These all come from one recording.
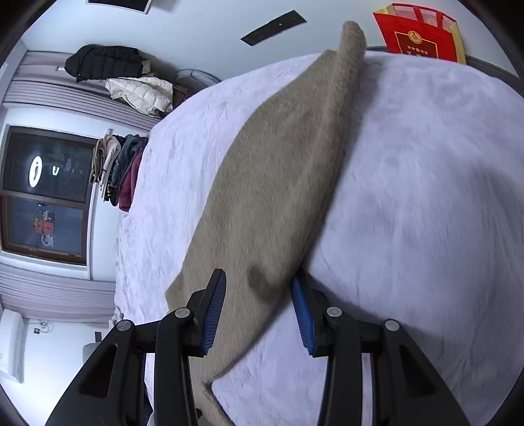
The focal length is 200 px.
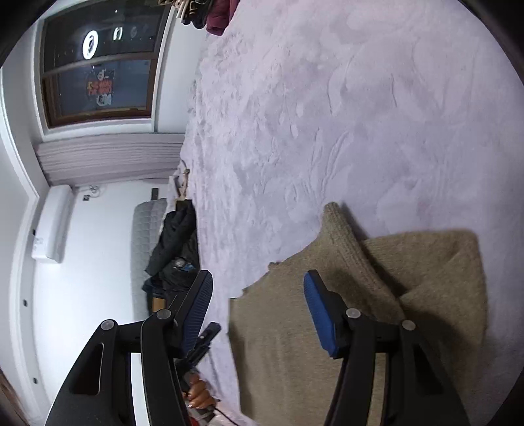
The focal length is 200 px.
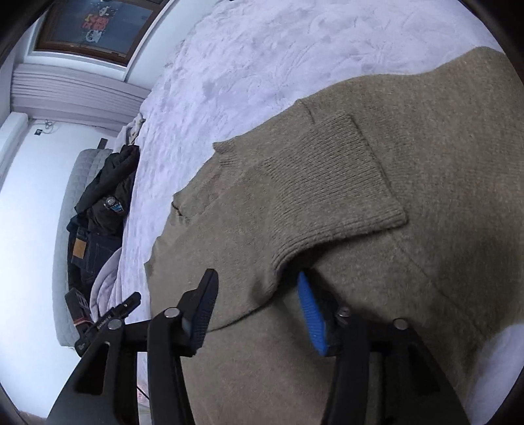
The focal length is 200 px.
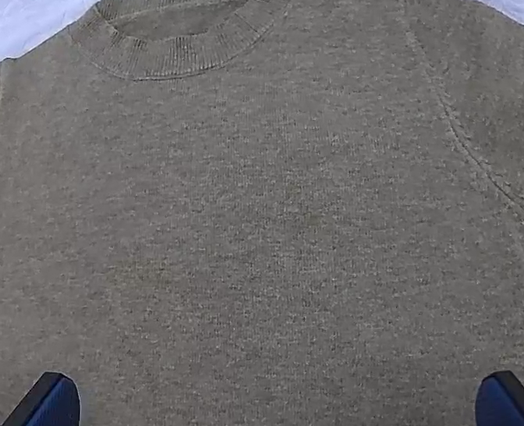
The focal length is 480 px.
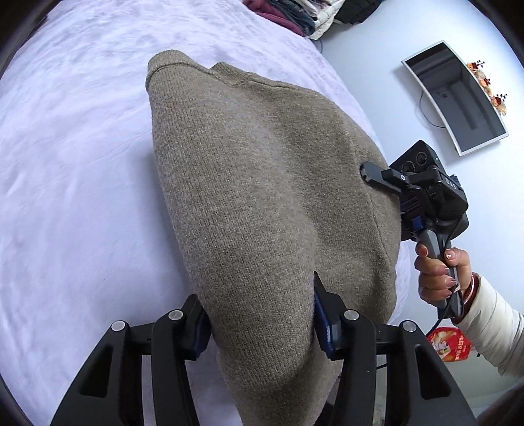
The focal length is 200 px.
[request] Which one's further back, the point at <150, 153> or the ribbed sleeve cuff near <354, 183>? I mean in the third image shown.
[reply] point at <150, 153>
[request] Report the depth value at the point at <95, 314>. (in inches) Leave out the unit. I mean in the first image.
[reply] 64.0
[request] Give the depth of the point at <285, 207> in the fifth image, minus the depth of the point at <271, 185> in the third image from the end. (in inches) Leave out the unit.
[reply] -1.4
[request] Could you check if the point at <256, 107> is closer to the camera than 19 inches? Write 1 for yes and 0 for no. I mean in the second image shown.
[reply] 1
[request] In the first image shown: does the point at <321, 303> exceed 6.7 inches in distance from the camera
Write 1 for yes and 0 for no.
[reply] 0
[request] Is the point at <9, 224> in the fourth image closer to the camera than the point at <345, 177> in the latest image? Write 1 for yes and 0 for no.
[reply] 0
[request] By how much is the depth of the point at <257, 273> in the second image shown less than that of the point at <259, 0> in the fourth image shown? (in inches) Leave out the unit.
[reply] 2.0
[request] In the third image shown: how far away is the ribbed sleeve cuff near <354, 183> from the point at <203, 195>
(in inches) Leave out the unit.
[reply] 6.9
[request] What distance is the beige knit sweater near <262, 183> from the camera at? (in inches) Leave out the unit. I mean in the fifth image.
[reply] 4.0
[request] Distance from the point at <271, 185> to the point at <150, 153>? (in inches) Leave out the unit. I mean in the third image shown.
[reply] 20.3
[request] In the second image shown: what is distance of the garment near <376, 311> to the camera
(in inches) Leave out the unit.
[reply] 3.7
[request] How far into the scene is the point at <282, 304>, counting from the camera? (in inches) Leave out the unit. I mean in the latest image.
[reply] 3.4
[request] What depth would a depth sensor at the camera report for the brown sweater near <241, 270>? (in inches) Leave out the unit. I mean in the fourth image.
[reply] 10.5
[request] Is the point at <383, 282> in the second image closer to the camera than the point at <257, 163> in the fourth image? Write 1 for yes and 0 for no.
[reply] 1
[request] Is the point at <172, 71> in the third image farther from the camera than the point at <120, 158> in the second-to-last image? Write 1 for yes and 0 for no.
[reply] 1
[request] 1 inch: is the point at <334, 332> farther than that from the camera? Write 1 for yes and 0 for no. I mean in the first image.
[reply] 1
